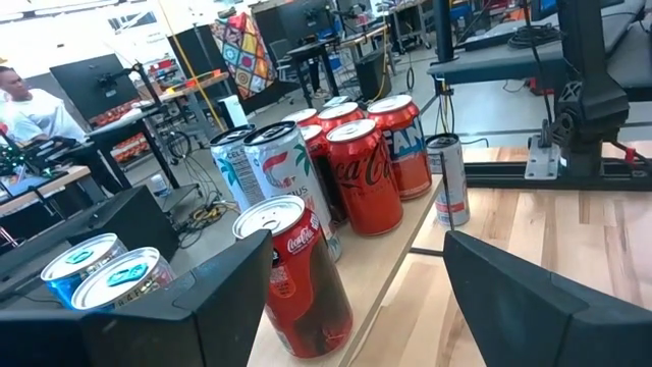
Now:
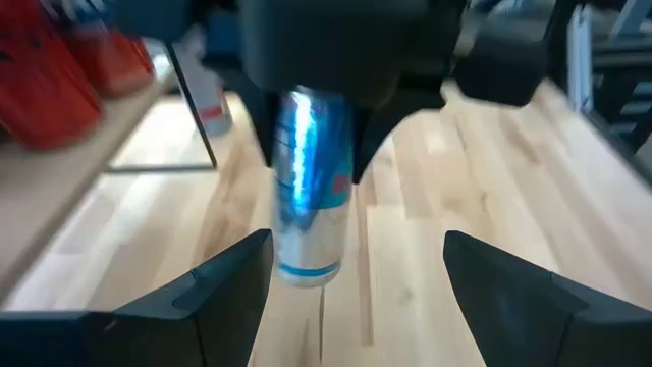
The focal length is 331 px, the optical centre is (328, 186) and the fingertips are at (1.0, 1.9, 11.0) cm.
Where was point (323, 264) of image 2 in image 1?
out of view
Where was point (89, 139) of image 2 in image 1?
[395, 230]
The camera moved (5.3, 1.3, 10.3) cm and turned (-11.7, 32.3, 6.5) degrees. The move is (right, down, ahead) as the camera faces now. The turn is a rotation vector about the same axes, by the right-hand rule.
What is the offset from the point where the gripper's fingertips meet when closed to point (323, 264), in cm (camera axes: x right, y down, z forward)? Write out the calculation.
In image 1: out of view, so can't triangulate
Depth ≈ 22.0 cm
Right of the camera = (x − centre x) × depth / focal length = (323 − 328) × 22.0 / 331 = -0.3 cm
Down from the camera = (y − centre y) × depth / focal length = (264 − 186) × 22.0 / 331 = 5.2 cm
From the fingertips = (right, down, depth) − fingertips = (-0.3, 5.2, 22.0) − (1.0, 1.9, 11.0) = (-1.3, 3.3, 11.0) cm
Between the fingers? no
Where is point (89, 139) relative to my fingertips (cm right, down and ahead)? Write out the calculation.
In image 1: (395, 230)
Lens distortion: small
Corrected for the turn = (395, 230) rotated by (11.7, -32.3, -6.5) degrees = (203, 164)
Shift in x = 203 − 89 = 114 px
Pixels from centre = 203 − 328 = -125 px
Depth = (focal length × move right − pixels from centre × move ahead) / shift = (331 × 5.3 − (-125) × 10.3) / 114 = (1754.3 − (-1287.5)) / 114 = 3041.8 / 114 = 26.7 cm
Right of the camera ≈ -19.6 cm
Down from the camera ≈ -3.9 cm
From the fingertips = (right, down, depth) − fingertips = (-19.6, -3.9, 26.7) − (1.0, 1.9, 11.0) = (-20.6, -5.8, 15.7) cm
Between the fingers? no
